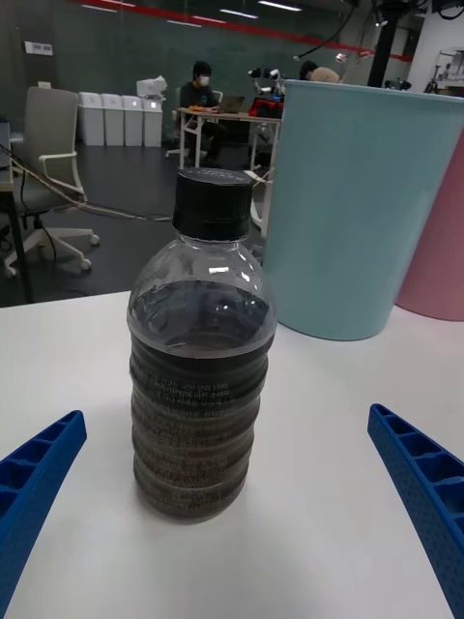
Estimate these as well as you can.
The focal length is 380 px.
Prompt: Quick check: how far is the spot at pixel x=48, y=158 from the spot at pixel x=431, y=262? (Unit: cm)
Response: 205.8

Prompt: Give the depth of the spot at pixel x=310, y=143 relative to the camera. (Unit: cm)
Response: 30.7

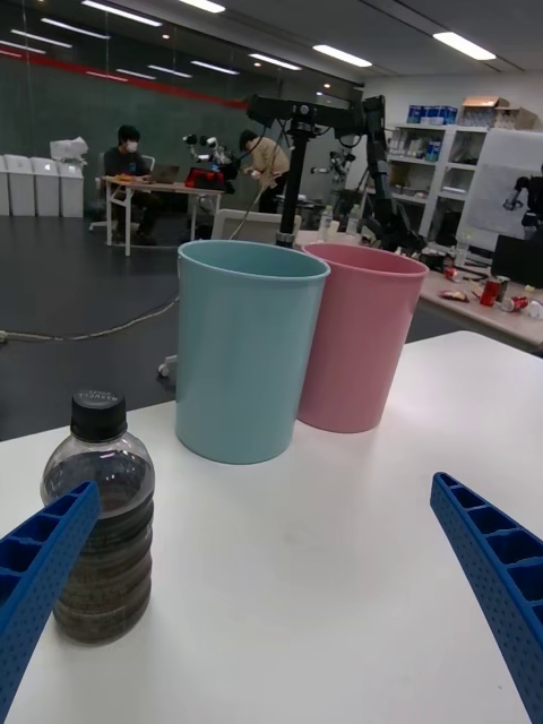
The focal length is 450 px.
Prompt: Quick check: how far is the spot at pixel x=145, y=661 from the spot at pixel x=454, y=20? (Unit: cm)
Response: 683.6

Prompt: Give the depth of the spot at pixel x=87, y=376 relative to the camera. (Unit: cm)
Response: 225.2

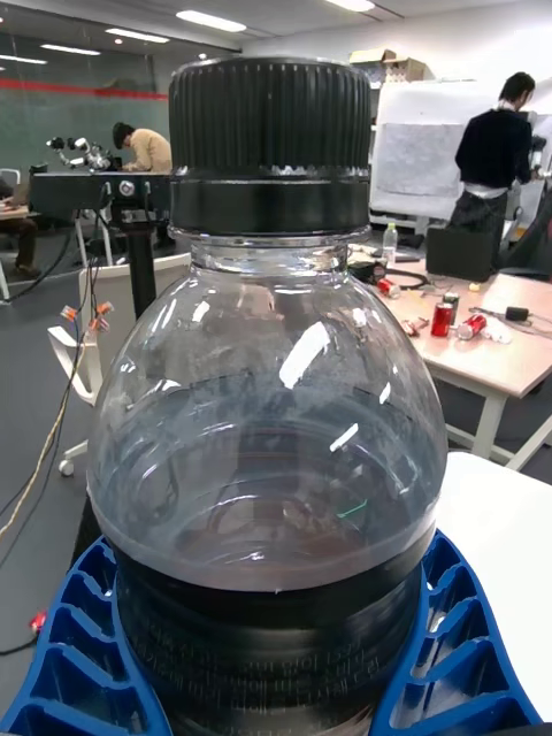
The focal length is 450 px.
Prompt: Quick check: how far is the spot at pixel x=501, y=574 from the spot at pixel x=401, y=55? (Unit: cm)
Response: 728.8

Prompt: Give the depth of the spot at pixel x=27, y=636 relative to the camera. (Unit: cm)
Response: 131.9

